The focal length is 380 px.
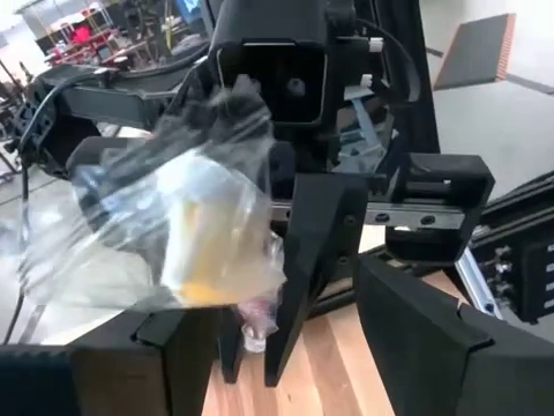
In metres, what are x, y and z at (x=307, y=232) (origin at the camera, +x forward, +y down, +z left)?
(0.149, 0.010, -0.012)

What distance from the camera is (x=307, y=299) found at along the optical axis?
0.145 meters

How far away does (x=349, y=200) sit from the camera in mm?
154

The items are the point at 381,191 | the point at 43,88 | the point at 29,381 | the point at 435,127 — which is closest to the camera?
the point at 29,381

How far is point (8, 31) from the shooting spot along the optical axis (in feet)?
14.390

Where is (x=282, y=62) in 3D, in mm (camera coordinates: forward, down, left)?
(154, -60, -2)

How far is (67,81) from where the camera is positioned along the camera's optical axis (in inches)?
13.24

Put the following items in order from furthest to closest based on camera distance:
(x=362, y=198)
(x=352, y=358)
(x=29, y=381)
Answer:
(x=352, y=358) > (x=362, y=198) > (x=29, y=381)

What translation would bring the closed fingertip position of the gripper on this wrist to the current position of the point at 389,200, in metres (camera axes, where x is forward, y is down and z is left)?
(0.066, -0.023, -0.047)

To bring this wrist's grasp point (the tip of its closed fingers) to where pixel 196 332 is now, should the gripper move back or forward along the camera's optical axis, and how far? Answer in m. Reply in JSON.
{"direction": "back", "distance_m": 0.042}

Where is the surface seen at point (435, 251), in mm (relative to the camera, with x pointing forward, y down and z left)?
(188, 22, -78)

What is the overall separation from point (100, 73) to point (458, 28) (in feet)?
14.461

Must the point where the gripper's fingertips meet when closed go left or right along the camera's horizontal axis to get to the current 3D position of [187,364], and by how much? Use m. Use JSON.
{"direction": "left", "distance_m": 0.020}

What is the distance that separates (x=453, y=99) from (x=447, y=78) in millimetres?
313

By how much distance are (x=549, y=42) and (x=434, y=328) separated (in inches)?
150.28

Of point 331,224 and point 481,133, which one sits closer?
point 331,224

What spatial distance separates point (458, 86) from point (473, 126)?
668 millimetres

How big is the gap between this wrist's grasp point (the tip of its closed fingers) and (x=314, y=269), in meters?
0.037

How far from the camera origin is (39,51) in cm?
458.1

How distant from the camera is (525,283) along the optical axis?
593 mm

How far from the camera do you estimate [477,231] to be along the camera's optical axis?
0.580 metres

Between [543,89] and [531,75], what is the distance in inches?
7.99

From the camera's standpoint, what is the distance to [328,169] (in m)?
0.182

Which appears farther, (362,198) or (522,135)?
(522,135)

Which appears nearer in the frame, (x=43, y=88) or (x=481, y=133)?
(x=43, y=88)

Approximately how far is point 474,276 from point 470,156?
0.373 m

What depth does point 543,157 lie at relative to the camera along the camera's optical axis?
2038mm
